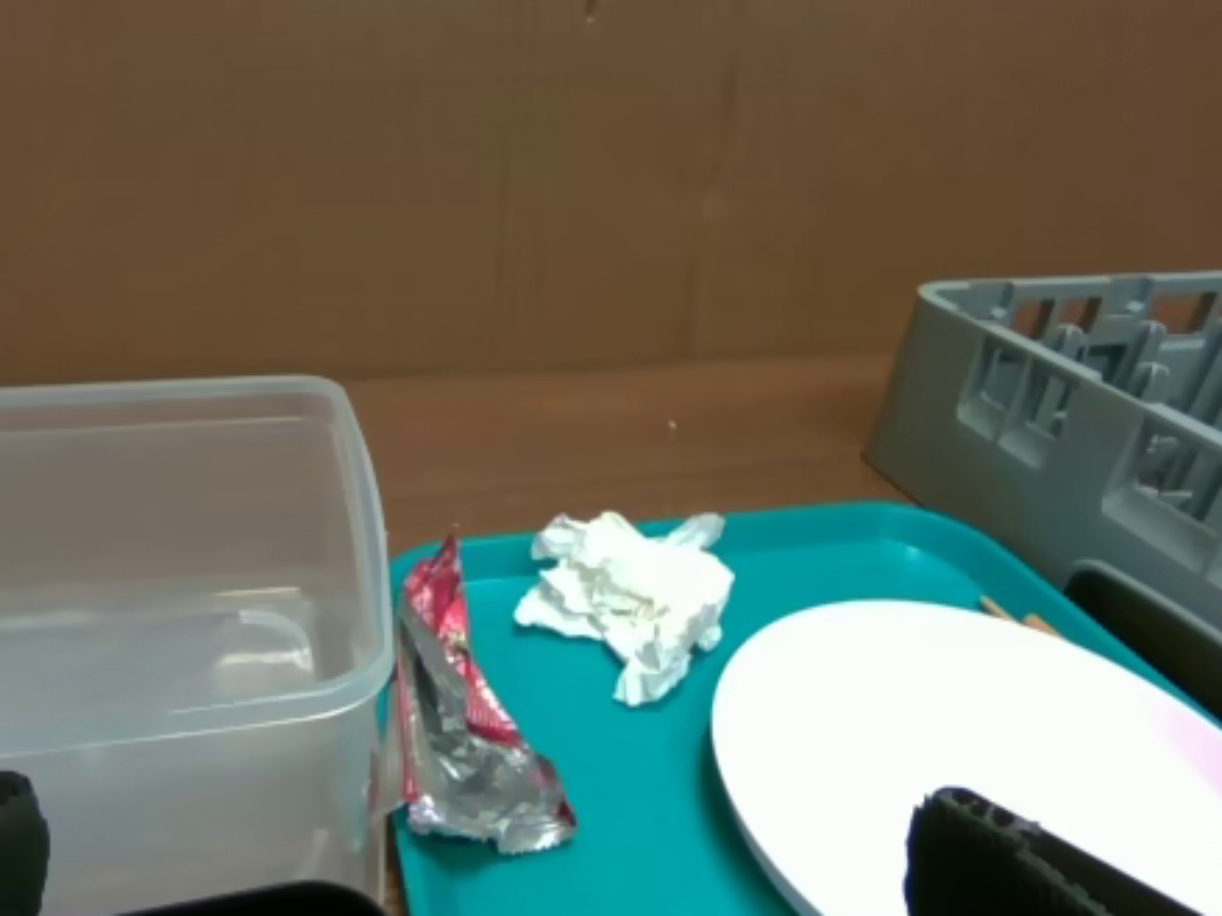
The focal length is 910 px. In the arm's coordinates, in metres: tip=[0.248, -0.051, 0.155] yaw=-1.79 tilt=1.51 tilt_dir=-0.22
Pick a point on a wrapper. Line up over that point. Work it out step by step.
Wrapper: at (455, 730)
Spot straight below the gripper: below the picture
Gap right in the picture ≈ -0.002 m
Gap up in the picture ≈ 0.157 m
Picture right, in the arm's axes = (cos(yaw), sin(yaw)) = (cos(-1.79), sin(-1.79)) = (-0.217, -0.976)
Picture up, in the arm's axes = (-sin(yaw), cos(yaw)) = (0.976, -0.217)
Move = gap right × picture right + gap up × picture up = -0.002 × (-0.217, -0.976) + 0.157 × (0.976, -0.217) = (0.154, -0.032) m
Target = tip + move = (0.248, -0.051) + (0.154, -0.032) = (0.402, -0.083) m
Distance to move = √(0.154² + (-0.032)²) = 0.157 m
Lined up before moving (within 0.02 m)? 0.157 ≥ 0.02, so no
